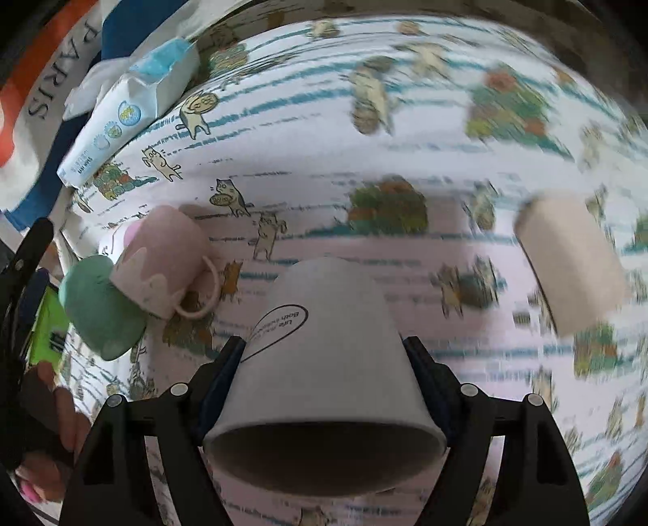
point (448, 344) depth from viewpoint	0.16 meters
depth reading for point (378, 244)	0.21 meters
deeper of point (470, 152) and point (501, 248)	point (501, 248)
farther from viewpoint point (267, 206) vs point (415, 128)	point (267, 206)
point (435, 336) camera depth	0.16 meters
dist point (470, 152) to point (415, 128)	0.05 meters
